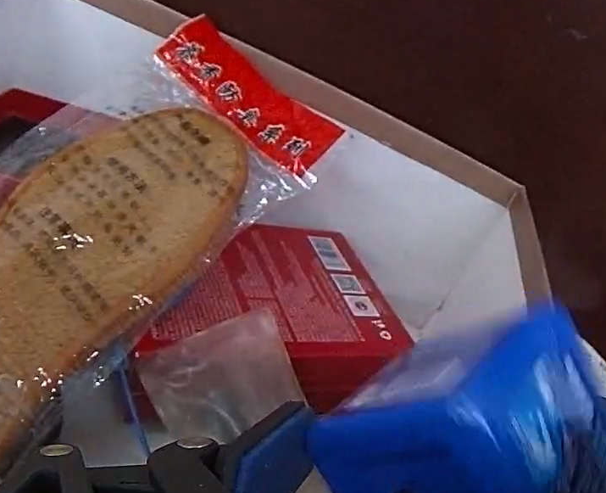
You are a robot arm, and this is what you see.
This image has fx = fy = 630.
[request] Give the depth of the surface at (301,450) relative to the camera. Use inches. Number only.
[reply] 5.1
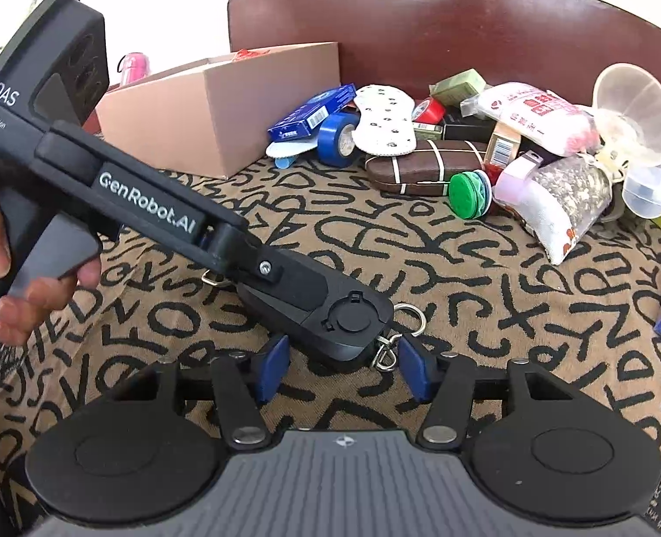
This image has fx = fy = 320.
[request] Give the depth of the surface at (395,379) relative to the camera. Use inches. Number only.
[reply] 5.9
